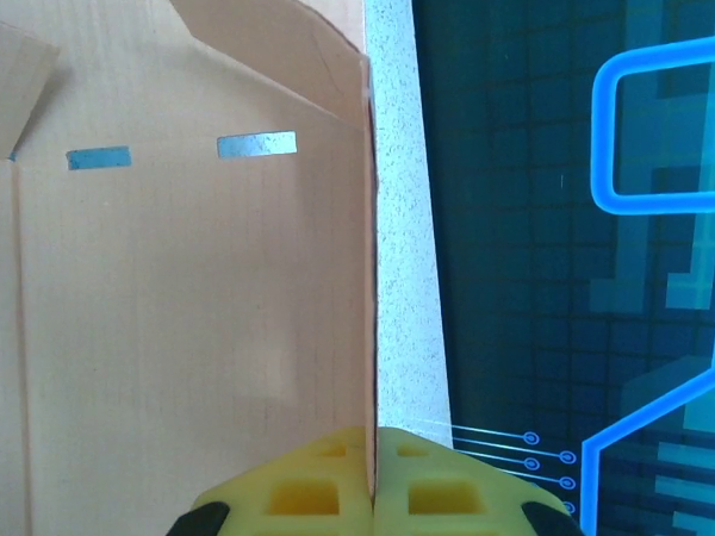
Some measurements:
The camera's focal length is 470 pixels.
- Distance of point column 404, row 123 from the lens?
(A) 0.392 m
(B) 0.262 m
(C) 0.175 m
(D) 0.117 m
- (A) 0.392 m
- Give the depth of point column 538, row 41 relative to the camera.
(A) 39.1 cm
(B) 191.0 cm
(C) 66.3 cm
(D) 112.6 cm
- (A) 39.1 cm
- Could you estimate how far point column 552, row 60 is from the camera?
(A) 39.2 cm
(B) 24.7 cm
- (A) 39.2 cm
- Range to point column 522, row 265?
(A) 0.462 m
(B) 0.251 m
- (A) 0.462 m
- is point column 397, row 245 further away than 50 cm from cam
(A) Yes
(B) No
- (B) No
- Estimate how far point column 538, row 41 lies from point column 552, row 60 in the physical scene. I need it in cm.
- 2.0 cm
